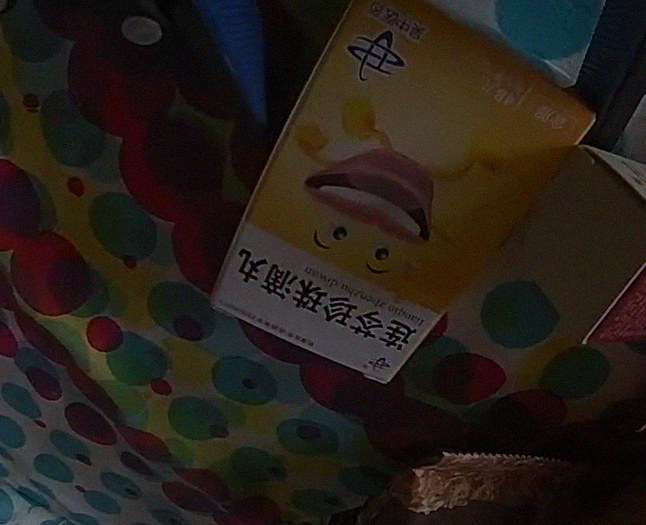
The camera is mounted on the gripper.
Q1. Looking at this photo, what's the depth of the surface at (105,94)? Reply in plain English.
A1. 146 mm or so.

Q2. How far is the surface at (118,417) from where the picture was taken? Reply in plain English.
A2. It's 211 mm away.

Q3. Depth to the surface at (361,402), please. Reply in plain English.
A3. 194 mm or so.

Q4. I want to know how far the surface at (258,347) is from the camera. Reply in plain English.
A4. It's about 188 mm away.

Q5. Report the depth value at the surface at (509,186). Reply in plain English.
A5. Roughly 107 mm from the viewpoint.

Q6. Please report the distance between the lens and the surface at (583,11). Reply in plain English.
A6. The surface at (583,11) sits about 110 mm away.

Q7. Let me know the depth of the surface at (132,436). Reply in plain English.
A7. About 218 mm.

